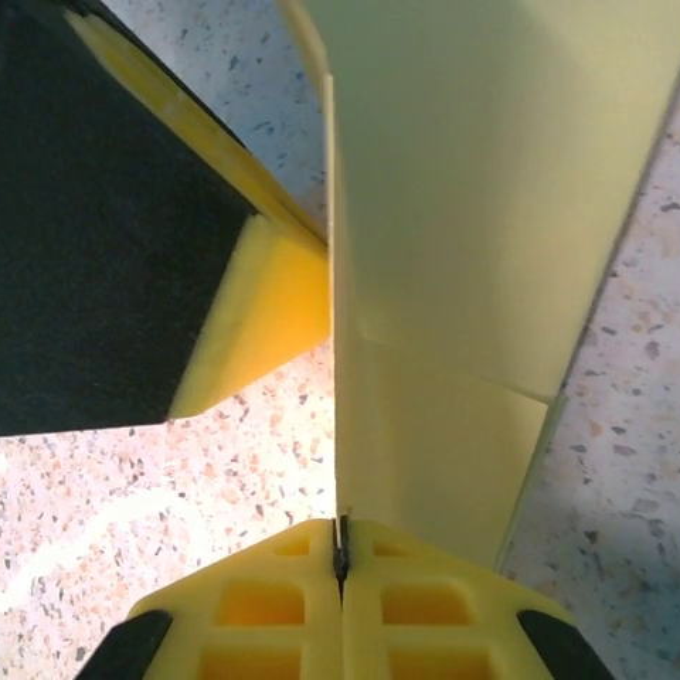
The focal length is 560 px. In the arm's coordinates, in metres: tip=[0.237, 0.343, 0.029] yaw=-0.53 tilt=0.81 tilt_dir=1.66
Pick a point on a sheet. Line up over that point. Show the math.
Sheet: at (475, 213)
Going straight down, the gripper lands at: (400, 533)
Gap right in the picture ≈ 0.021 m
Gap up in the picture ≈ 0.062 m
Picture right, in the arm's axes = (cos(yaw), sin(yaw)) = (cos(-0.53), sin(-0.53)) = (0.863, -0.506)
Picture up, in the arm's axes = (-sin(yaw), cos(yaw)) = (0.506, 0.863)
Move = gap right × picture right + gap up × picture up = 0.021 × (0.863, -0.506) + 0.062 × (0.506, 0.863) = (0.049, 0.043) m
Target = tip + move = (0.237, 0.343) + (0.049, 0.043) = (0.286, 0.386) m
Length of the move = √(0.049² + 0.043²) = 0.065 m
Lined up already (within 0.02 m)? 0.065 ≥ 0.02, so no
